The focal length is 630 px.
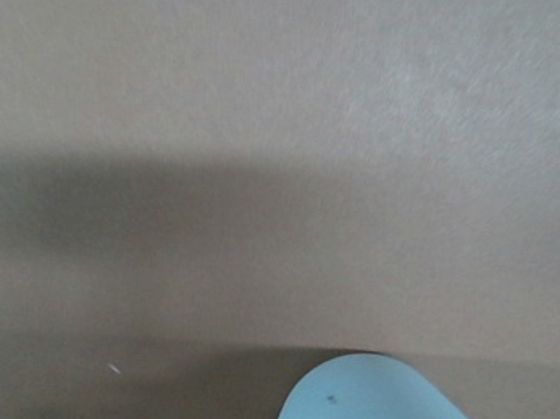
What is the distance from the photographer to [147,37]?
0.196 m

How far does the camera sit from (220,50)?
19.5cm

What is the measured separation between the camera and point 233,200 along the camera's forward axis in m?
0.200

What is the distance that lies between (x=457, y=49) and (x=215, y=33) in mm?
74

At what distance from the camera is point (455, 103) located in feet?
0.639

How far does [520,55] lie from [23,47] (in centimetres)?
15.2

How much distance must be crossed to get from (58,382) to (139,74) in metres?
0.105

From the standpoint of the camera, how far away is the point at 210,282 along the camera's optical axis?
8.00 inches

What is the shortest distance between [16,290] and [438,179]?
0.141 m

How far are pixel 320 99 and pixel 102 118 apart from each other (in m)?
0.068

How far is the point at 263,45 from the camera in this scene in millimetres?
195

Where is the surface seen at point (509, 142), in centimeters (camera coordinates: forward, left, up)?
(19.5, -7.2, 2.1)

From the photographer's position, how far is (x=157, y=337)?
206 millimetres

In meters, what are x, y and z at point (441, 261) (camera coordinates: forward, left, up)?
(0.200, -0.052, -0.017)

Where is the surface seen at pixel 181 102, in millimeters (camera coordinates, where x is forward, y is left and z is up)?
(197, 30, 33)

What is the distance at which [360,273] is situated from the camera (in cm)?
20.1

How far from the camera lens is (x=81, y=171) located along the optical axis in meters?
0.201

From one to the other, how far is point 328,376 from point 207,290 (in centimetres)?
4.9
